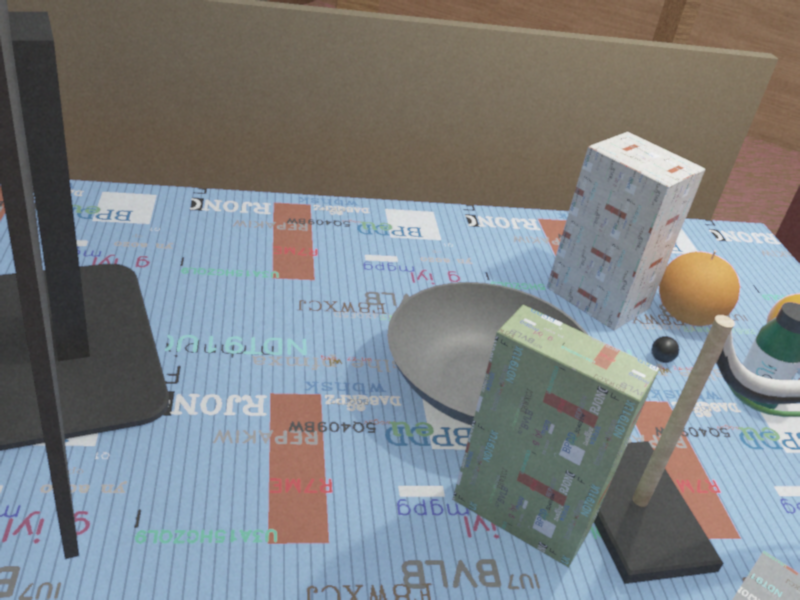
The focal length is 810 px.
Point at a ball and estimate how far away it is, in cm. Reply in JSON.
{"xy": [665, 349], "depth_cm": 78.6}
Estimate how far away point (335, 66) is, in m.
1.02
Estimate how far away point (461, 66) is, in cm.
103.4
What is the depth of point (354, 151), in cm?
108.9
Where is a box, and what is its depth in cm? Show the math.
Position in the image: (550, 431)
Endpoints: (477, 406), (616, 466)
Apparent span = sqrt((616 - 477)^2 + (466 - 406)^2) = 151 px
True span ≈ 10.0 cm
Distance = focal length * true span / apparent span = 810 * 10.0 / 151 = 53.6 cm
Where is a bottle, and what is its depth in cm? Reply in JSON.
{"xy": [777, 348], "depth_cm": 72.7}
